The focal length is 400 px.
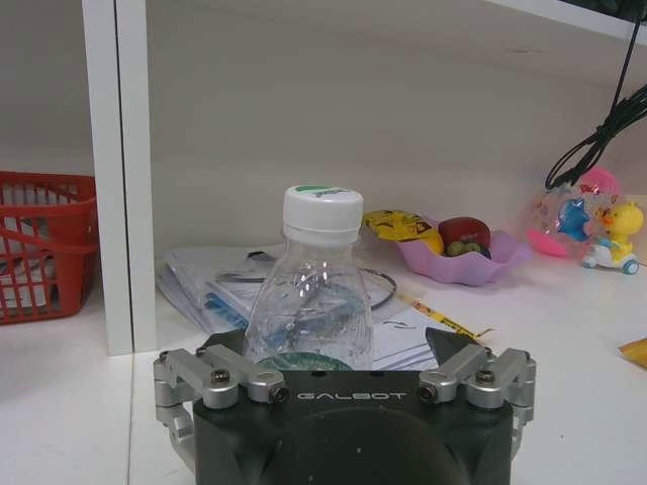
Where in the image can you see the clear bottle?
[311,295]

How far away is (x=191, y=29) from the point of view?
18.43 inches

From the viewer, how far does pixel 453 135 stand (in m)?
0.661

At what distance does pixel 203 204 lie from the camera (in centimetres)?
54.1

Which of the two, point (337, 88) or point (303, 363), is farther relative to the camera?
point (337, 88)

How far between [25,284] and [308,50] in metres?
0.424

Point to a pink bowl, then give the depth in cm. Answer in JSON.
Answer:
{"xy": [466, 258], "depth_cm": 50.1}

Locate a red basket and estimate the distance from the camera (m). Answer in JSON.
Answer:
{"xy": [45, 248], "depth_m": 0.327}

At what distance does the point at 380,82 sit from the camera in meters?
0.581

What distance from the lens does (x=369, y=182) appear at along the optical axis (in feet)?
2.065

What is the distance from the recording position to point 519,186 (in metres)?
0.759

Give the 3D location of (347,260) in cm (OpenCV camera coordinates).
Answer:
(1.1, 0.6, 15.9)

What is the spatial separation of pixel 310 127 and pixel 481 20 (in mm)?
248

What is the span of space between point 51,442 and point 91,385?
0.172 ft

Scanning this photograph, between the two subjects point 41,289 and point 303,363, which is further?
point 41,289

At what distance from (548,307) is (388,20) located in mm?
402

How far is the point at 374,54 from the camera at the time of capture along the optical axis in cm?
56.3

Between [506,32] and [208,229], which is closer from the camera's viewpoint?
[506,32]

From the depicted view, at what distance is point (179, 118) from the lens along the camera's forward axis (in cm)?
49.5

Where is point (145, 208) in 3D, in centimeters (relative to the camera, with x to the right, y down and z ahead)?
(-12.9, -2.8, 29.4)
